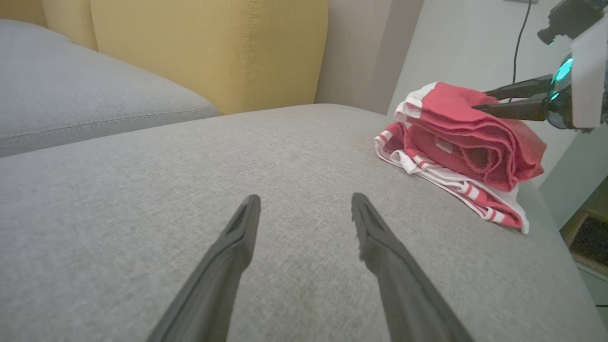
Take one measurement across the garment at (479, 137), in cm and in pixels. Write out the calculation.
Physical span ≈ 14.2 cm
Opposite edges: (405, 100), (542, 169)
Span in pixels = √((542 - 405)² + (169 - 100)²) = 153 px
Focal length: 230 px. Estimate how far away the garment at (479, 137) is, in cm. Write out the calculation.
Depth = focal length · physical span / span in pixels = 230 · 14.2 / 153 = 21.3 cm
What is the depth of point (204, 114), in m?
0.496
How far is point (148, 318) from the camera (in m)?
0.091
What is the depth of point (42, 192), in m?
0.143
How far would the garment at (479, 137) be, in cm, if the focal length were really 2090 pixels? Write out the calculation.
Depth = focal length · physical span / span in pixels = 2090 · 14.2 / 153 = 194.0 cm
